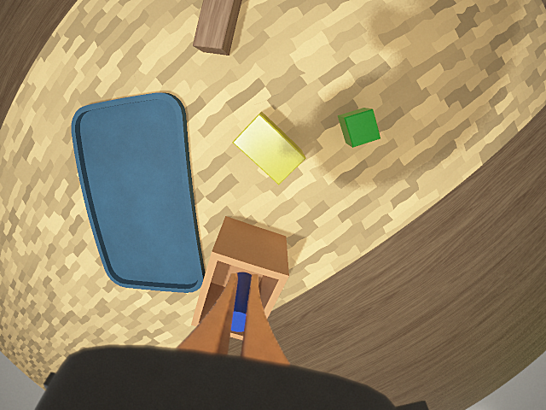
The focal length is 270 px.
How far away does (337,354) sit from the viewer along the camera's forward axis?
1.70 metres

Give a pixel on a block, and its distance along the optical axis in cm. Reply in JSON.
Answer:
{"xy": [270, 148], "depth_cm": 25.6}

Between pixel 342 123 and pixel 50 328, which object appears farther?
pixel 50 328

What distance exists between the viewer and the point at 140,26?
246mm

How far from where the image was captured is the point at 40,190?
322mm

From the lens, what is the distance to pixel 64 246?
359 mm

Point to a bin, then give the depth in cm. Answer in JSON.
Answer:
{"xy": [246, 254], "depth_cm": 27.5}

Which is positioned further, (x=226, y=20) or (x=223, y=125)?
(x=223, y=125)

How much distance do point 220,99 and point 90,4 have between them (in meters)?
0.23

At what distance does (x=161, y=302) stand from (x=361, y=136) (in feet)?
1.22

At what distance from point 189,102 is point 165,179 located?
9.6cm

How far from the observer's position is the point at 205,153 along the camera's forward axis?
0.31m

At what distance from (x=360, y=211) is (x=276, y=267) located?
13.3 cm

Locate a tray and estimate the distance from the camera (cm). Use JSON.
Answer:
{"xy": [140, 191], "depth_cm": 32.0}

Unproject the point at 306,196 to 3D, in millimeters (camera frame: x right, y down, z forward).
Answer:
(40, -10, 325)

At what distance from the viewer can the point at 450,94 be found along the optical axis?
0.27m

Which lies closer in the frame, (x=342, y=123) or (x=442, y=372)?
(x=342, y=123)

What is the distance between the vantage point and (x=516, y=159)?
1161 millimetres

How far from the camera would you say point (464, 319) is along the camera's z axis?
1628mm

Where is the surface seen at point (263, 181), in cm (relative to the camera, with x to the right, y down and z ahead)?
(-1.1, -2.7, 31.8)

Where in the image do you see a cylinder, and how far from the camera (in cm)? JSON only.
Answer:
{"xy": [241, 301], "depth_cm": 30.6}
